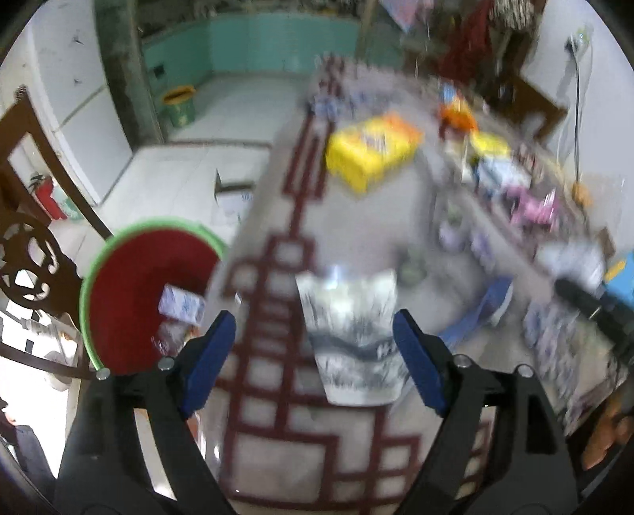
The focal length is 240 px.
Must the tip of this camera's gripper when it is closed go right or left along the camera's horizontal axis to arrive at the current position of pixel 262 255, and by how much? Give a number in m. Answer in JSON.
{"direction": "left", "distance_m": 0.044}

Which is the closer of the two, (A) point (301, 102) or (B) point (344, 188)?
(B) point (344, 188)

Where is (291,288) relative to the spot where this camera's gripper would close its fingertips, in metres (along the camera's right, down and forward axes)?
(-0.019, -0.003, 0.057)

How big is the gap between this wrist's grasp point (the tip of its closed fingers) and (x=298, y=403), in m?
0.074

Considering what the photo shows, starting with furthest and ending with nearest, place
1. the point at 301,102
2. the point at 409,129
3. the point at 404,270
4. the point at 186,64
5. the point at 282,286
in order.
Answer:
the point at 186,64 > the point at 301,102 > the point at 409,129 > the point at 404,270 > the point at 282,286

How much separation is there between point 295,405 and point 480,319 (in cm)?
18.4

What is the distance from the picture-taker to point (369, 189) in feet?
0.820

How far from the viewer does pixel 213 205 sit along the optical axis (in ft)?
3.721

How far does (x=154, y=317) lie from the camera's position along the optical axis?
35.4 cm

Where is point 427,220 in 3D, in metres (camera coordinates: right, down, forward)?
(0.121, -0.030, 0.243)

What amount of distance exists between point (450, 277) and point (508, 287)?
0.300ft

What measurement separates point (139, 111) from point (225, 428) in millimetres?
1817

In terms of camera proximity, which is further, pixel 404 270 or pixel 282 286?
pixel 404 270

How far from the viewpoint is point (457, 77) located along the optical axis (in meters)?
0.788

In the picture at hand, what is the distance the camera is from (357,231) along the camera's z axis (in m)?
0.224

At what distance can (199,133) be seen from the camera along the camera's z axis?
1.434 metres

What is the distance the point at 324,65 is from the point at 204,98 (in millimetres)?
1857

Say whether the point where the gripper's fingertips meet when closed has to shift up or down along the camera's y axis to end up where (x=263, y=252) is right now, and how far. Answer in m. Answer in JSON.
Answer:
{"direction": "up", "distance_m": 0.031}

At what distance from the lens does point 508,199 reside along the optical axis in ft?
0.973

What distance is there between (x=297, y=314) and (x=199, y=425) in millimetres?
115

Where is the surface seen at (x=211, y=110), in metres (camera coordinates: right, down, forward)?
(-0.840, -1.113, 1.613)

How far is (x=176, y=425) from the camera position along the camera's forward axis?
0.042 m

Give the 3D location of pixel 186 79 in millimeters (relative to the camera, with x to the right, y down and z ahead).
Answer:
(-1189, -1550, 1603)

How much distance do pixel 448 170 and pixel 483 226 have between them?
0.098m

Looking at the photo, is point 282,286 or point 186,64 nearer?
point 282,286

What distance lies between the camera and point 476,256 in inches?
8.97

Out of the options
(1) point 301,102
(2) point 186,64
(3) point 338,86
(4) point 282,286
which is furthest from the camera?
(2) point 186,64
